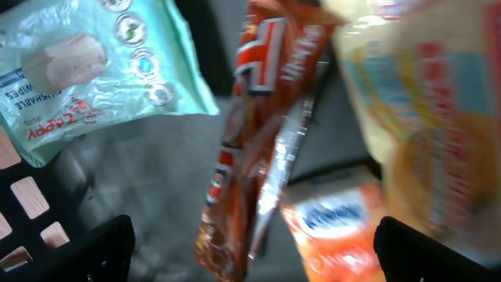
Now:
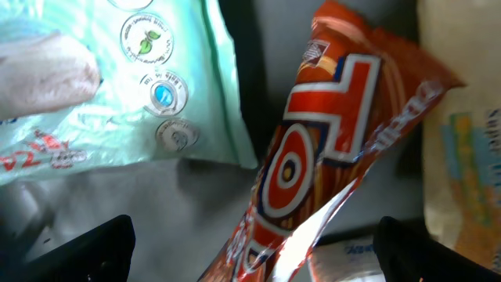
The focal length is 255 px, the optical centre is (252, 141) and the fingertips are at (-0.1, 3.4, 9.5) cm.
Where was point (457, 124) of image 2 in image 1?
[351, 58]
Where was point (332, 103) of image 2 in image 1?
[250, 53]
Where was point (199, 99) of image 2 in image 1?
[168, 64]
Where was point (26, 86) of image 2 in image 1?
[66, 72]
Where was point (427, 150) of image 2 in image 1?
[348, 87]
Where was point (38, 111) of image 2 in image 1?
[72, 84]
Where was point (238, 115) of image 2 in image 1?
[198, 73]
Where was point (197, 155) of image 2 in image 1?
[176, 107]
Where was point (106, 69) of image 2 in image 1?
[108, 52]
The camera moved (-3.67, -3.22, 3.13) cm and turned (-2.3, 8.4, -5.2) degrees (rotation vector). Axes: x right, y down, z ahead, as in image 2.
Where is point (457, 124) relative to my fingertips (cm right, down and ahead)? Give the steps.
Match in image 1: (351, 58)
Lens distortion: small
Without the rotation = (351, 58) rotated by (2.3, -8.4, 5.2) degrees = (318, 58)
Parallax in x = 318 − 457 = -139 px
Pixels from centre = 318 − 252 = 66 px
Depth = (focal length × move right − pixels from centre × move ahead) / parallax = (255 × (-3.67) − 66 × 3.13) / (-139) = (-935.85 − 206.58) / (-139) = -1142.43 / (-139) = 8.2 cm
Right of the camera = (x − centre x) × depth / focal length = (457 − 252) × 8.2 / 255 = 6.6 cm
Down from the camera = (y − centre y) × depth / focal length = (124 − 141) × 8.2 / 255 = -0.5 cm
From the fingertips = (right, down, depth) − fingertips = (6.6, -0.5, 8.2) − (-0.1, 3.4, 9.5) = (6.7, -3.9, -1.3) cm
Between the fingers? no
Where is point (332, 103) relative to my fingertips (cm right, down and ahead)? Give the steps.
Match in image 1: (250, 53)
Lens distortion: small
Without the rotation = (250, 53) rotated by (2.3, -8.4, 5.2) degrees = (221, 39)
Parallax in x = 221 − 332 = -111 px
Pixels from centre = 221 − 252 = -31 px
Depth = (focal length × move right − pixels from centre × move ahead) / parallax = (255 × (-3.67) − (-31) × 3.13) / (-111) = (-935.85 − (-97.03)) / (-111) = -838.82 / (-111) = 7.6 cm
Right of the camera = (x − centre x) × depth / focal length = (332 − 252) × 7.6 / 255 = 2.4 cm
Down from the camera = (y − centre y) × depth / focal length = (103 − 141) × 7.6 / 255 = -1.1 cm
From the fingertips = (right, down, depth) − fingertips = (2.4, -1.1, 7.6) − (-0.1, 3.4, 9.5) = (2.5, -4.5, -1.9) cm
Between the fingers? no
